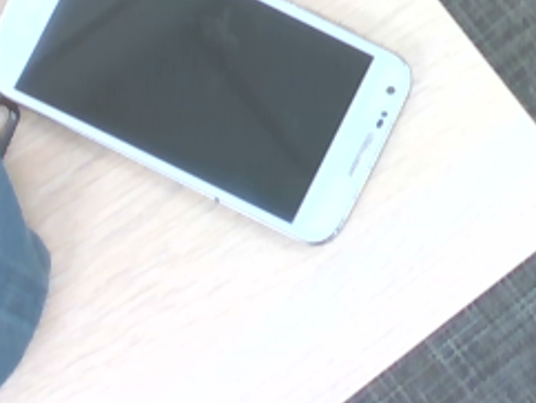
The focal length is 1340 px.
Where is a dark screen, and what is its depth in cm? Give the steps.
Position in the image: (204, 71)
Endpoints: (58, 6), (330, 139)
Apparent size = sqrt((330 - 58)^2 + (139 - 6)^2) = 303 px
Physical size: about 9.8 cm
Depth = focal length * physical size / apparent size = 1340 * 9.8 / 303 = 43.3 cm
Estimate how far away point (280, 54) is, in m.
0.432
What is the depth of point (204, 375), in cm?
43.3
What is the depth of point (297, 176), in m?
0.429
